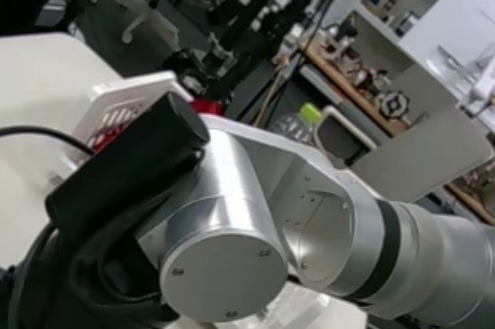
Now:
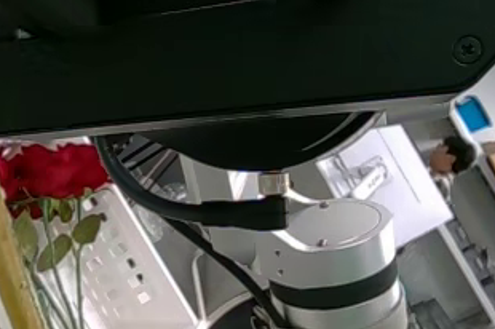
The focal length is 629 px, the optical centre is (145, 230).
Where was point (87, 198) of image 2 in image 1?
hidden
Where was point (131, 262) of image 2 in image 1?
hidden
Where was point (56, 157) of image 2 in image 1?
hidden
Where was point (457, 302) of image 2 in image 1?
out of view
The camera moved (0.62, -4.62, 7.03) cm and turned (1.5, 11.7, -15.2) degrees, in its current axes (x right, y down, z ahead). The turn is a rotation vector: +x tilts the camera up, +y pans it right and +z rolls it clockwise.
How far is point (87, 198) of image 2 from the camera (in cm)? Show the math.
Match in image 1: hidden, so can't triangulate
Depth ≈ 83.9 cm
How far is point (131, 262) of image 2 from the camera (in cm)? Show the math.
Match in image 1: hidden, so can't triangulate
Depth ≈ 86.9 cm
